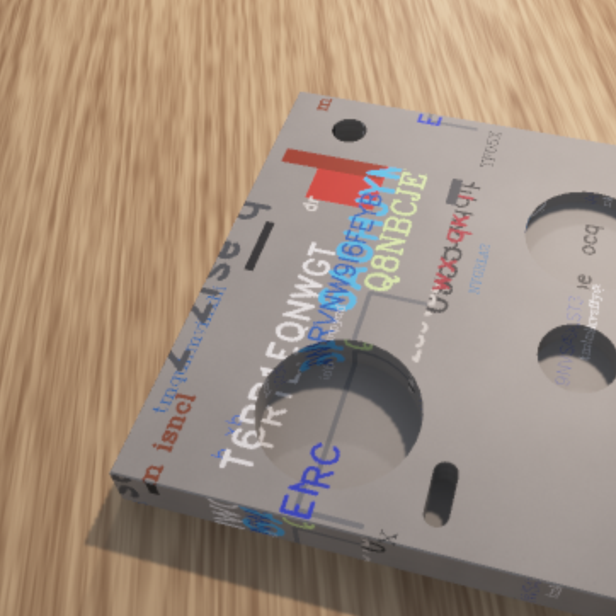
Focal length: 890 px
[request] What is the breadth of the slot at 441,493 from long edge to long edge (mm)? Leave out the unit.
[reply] 8
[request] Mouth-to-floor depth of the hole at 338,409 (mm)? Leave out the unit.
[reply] 13
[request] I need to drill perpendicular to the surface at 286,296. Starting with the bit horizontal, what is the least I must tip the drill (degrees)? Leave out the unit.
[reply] 90
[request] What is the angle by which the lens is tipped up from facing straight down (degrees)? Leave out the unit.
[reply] 37
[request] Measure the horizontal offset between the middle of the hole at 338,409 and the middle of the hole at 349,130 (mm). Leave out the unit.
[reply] 127
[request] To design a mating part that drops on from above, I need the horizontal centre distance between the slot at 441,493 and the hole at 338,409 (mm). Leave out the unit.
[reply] 41
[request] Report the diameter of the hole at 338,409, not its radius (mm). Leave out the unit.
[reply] 52
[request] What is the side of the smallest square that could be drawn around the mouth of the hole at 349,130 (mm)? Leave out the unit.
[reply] 14
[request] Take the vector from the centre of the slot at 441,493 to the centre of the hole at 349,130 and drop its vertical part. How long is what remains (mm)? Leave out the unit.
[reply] 157
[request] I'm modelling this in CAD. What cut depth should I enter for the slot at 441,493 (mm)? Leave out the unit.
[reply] 12
